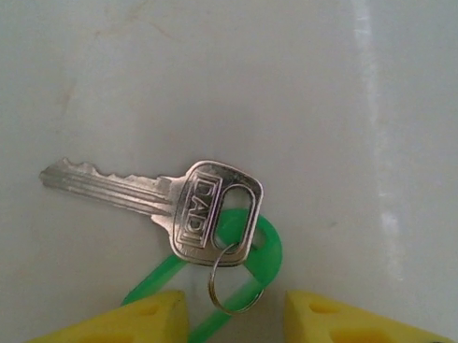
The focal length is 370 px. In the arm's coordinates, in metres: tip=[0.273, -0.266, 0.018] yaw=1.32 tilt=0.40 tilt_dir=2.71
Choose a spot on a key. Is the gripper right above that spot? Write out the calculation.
Key: at (117, 192)
Spot straight below the gripper: (235, 307)
Offset right in the image ≈ -0.028 m
Offset up in the image ≈ 0.030 m
Image right, in the arm's axes = (cos(yaw), sin(yaw)) = (cos(1.32), sin(1.32)) = (0.248, 0.969)
Image up, in the arm's axes = (-sin(yaw), cos(yaw)) = (-0.969, 0.248)
Move = offset right × image right + offset up × image up = -0.028 × (0.248, 0.969) + 0.030 × (-0.969, 0.248) = (-0.036, -0.020) m
Goal = tip + move = (0.273, -0.266) + (-0.036, -0.020) = (0.237, -0.286) m
Distance to move = √((-0.036)² + (-0.020)²) = 0.041 m
Lined up (within 0.02 m)? 0.041 ≥ 0.02, so no
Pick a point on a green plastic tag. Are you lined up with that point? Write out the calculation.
Green plastic tag: at (272, 246)
Spot straight below the gripper: (235, 307)
Offset right in the image ≈ 0.011 m
Offset up in the image ≈ 0.015 m
Image right, in the arm's axes = (cos(yaw), sin(yaw)) = (cos(1.32), sin(1.32)) = (0.248, 0.969)
Image up, in the arm's axes = (-sin(yaw), cos(yaw)) = (-0.969, 0.248)
Move = offset right × image right + offset up × image up = 0.011 × (0.248, 0.969) + 0.015 × (-0.969, 0.248) = (-0.012, 0.014) m
Goal = tip + move = (0.273, -0.266) + (-0.012, 0.014) = (0.261, -0.252) m
Distance to move = √((-0.012)² + 0.014²) = 0.018 m
Lined up (within 0.02 m)? 0.018 < 0.02, so yes
